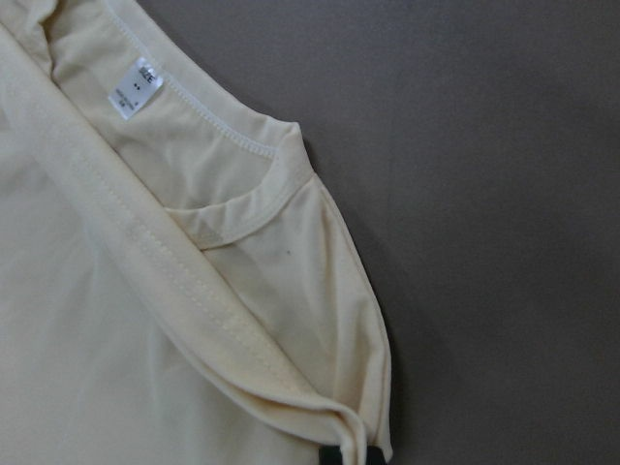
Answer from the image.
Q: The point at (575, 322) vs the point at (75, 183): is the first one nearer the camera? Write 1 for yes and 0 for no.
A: 1
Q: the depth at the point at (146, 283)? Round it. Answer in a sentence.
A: The distance between the lens and the point at (146, 283) is 19 centimetres.
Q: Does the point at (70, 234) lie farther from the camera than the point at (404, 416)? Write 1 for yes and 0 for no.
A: 1
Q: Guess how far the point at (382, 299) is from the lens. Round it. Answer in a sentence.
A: The depth of the point at (382, 299) is 17 centimetres.
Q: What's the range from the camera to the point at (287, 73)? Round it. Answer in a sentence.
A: The point at (287, 73) lies at roughly 19 centimetres from the camera.
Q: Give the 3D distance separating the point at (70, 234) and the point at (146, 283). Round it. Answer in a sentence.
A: In the real scene, the point at (70, 234) and the point at (146, 283) are separated by 7 centimetres, point to point.
